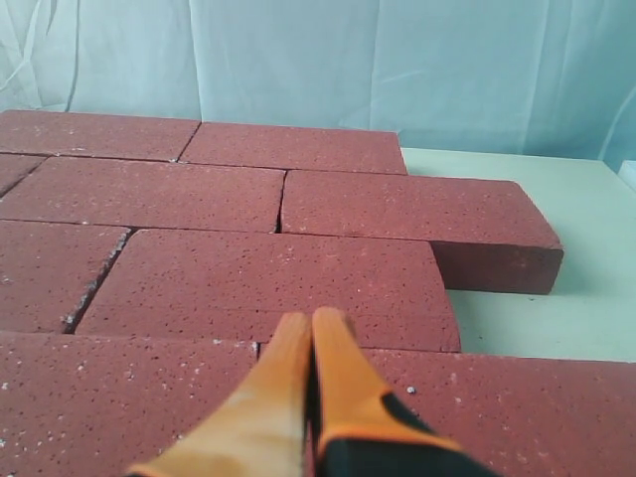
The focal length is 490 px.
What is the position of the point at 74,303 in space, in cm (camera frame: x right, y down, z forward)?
(-15.7, 5.5, 31.9)

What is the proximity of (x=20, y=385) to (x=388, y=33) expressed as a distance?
564mm

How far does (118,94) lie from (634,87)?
2.344 ft

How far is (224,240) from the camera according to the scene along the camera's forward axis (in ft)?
1.266

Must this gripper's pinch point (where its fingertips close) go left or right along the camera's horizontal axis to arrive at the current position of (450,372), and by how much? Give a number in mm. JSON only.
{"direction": "right", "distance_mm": 77}

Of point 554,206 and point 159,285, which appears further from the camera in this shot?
point 554,206

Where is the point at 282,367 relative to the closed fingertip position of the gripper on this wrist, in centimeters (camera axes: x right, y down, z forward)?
(-0.6, -0.5, -3.2)

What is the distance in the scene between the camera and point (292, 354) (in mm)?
93

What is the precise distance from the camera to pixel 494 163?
67.0 cm

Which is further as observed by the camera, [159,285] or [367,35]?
[367,35]

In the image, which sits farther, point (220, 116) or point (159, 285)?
point (220, 116)

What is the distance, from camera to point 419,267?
0.371 meters

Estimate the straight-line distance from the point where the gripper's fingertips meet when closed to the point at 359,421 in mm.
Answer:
49

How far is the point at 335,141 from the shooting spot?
22.43 inches

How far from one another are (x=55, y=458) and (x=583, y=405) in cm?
26.7

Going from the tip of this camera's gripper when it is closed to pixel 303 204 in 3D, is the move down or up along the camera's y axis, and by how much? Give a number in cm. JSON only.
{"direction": "up", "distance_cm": 4.4}

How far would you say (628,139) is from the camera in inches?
27.50

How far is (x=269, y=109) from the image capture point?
71.2cm

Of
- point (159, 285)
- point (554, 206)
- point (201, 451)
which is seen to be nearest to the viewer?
point (201, 451)

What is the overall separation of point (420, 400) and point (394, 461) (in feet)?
0.712

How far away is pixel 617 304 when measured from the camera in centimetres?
42.9

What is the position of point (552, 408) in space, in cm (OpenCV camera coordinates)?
(12.5, 10.2, 26.3)

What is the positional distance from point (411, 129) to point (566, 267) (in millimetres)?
314

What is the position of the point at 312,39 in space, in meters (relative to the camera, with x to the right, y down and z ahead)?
(-0.006, -0.238, 0.655)

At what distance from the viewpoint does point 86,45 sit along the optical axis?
684 mm

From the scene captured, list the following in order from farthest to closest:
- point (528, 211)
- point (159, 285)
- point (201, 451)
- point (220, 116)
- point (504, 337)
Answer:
point (220, 116) > point (528, 211) > point (504, 337) > point (159, 285) > point (201, 451)

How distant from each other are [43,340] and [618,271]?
483 mm
